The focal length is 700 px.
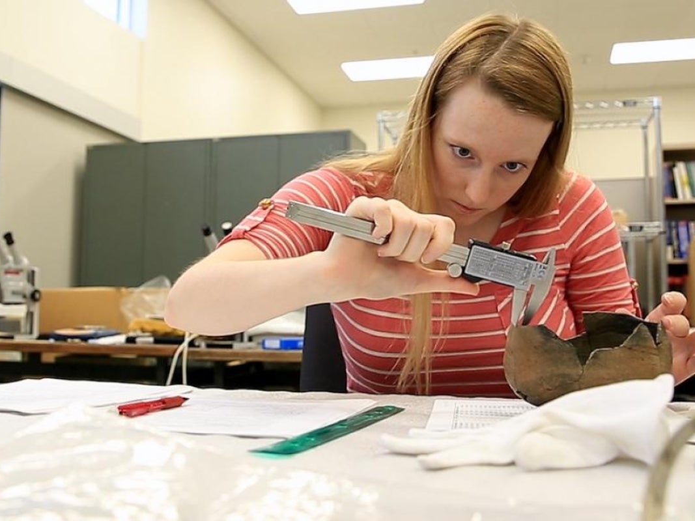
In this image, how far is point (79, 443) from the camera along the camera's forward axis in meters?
0.40

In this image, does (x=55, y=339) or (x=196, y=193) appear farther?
(x=196, y=193)

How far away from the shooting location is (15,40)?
130 inches

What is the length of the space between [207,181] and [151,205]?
1.21ft

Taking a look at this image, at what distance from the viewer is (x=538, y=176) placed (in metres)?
1.06

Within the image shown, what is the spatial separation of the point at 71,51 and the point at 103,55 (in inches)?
10.8

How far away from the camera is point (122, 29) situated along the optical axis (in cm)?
410

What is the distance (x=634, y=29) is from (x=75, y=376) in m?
4.77

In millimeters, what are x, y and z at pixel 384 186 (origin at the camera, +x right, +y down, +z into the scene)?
(57, -115, 1079)

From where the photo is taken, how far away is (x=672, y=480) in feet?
1.06

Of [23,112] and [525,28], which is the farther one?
[23,112]

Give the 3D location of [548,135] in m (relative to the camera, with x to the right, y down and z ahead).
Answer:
(0.28, -0.18, 0.98)

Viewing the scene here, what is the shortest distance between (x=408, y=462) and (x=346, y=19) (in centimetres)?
489

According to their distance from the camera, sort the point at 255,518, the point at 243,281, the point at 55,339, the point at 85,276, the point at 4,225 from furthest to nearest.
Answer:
the point at 85,276, the point at 4,225, the point at 55,339, the point at 243,281, the point at 255,518

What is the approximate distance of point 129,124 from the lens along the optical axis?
167 inches

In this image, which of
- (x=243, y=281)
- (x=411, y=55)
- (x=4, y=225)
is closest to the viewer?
(x=243, y=281)

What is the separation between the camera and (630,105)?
3791 millimetres

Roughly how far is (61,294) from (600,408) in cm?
263

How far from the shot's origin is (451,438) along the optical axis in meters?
0.49

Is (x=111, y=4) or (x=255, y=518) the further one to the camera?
(x=111, y=4)

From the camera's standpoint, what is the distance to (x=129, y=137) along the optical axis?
429cm

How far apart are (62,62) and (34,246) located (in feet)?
3.24

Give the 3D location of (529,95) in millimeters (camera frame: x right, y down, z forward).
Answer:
(240, -217, 920)
